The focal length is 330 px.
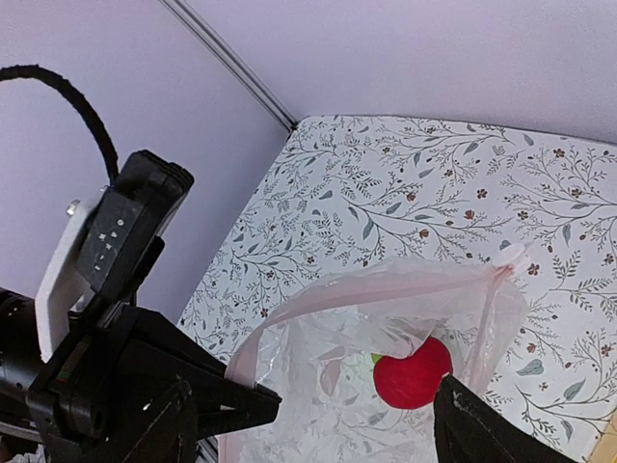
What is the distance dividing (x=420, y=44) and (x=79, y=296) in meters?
0.523

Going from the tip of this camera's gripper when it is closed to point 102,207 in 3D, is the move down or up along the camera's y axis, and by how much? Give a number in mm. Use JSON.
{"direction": "up", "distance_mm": 59}

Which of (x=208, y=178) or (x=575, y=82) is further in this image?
(x=208, y=178)

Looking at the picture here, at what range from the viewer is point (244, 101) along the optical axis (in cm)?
76.0

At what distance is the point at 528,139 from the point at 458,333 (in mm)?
324

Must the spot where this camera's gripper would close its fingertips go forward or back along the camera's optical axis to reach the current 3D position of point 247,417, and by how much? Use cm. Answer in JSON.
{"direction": "forward", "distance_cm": 4.7}

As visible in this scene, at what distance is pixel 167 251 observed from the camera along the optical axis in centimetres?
70.3

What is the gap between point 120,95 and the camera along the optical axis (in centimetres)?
55.5

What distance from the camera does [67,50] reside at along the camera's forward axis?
1.477 ft

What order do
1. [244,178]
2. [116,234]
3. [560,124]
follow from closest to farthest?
1. [116,234]
2. [560,124]
3. [244,178]

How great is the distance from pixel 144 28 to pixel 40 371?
70.7cm

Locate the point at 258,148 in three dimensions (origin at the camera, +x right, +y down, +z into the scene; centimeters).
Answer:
(-13.1, -20.9, 82.0)

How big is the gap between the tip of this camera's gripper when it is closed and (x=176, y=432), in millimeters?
43

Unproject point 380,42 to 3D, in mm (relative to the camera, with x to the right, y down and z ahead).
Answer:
(116, -307, 474)

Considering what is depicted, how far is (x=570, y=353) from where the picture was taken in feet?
0.909

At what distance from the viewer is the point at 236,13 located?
0.554m

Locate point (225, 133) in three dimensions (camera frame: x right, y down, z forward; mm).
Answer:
(-203, -229, 746)

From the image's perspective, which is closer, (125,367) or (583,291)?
(125,367)

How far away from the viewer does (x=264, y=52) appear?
0.640 metres

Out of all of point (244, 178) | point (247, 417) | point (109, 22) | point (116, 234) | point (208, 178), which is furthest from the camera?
point (244, 178)

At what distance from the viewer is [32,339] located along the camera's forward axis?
4.22 inches

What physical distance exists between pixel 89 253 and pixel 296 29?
0.584 metres

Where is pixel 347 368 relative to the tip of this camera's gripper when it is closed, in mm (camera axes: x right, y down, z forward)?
(52, 144, 341)

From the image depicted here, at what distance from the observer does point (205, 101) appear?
69.2cm

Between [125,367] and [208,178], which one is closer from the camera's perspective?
[125,367]

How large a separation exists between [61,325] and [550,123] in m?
0.609

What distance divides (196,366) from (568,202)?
472 mm
